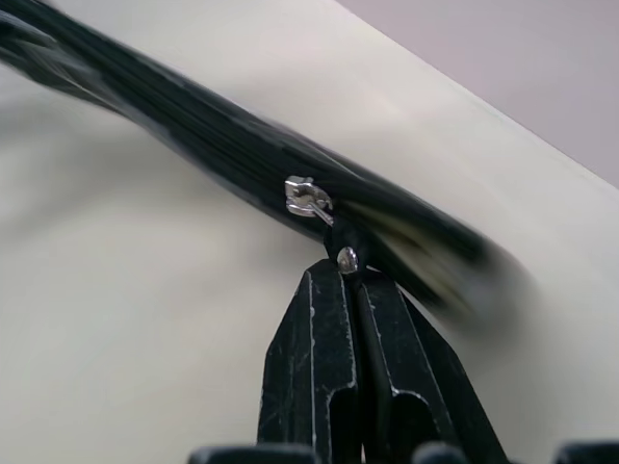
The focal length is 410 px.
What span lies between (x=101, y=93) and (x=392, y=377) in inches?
4.72

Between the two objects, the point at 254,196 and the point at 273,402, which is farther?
the point at 254,196

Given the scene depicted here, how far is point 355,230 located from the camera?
0.092 metres

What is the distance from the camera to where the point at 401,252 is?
9.9 cm

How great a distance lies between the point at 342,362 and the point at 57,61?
132mm

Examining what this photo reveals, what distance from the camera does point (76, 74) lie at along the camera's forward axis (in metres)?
0.129

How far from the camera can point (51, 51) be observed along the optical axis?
0.129 m

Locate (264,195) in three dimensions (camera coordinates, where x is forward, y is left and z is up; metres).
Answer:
(0.105, 0.011, 0.009)

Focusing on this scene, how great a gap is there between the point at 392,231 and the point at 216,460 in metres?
0.065

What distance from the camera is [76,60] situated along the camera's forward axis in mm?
126

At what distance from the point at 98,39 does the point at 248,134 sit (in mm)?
64

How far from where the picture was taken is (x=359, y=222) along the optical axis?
0.322 feet

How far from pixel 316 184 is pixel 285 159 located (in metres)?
0.010

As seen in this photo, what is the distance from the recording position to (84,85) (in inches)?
5.13

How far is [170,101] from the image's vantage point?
11.4 cm

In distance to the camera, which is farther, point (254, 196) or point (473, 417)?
point (254, 196)

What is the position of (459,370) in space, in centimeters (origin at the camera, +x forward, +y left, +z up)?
(6.4, -2.3, -2.2)

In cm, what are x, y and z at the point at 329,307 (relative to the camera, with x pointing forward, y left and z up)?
(7.2, -0.3, -1.3)

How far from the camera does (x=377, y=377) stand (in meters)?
0.062

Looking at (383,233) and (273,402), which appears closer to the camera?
(273,402)
